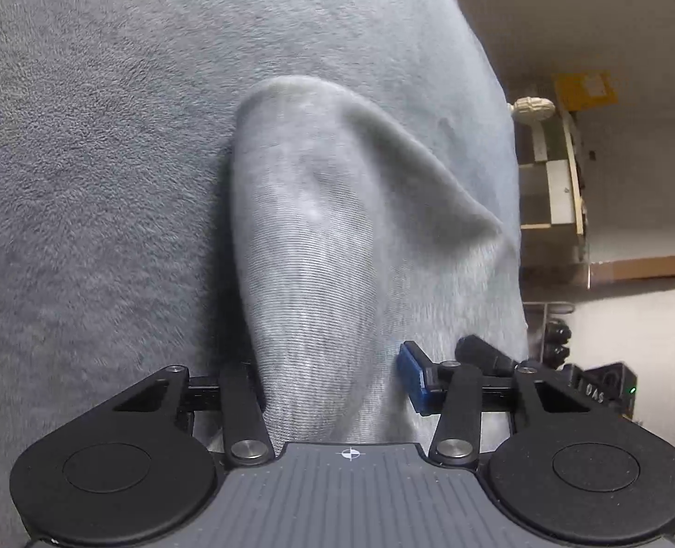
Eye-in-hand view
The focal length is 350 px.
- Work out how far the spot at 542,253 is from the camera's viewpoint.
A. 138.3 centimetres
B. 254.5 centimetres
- A. 138.3 centimetres
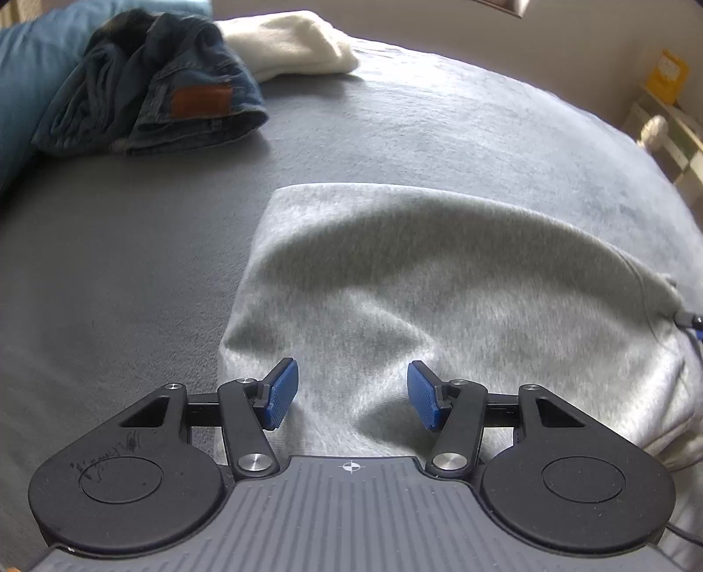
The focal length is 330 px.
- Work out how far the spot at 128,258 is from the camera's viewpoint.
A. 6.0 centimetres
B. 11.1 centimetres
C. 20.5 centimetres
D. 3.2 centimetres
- C. 20.5 centimetres
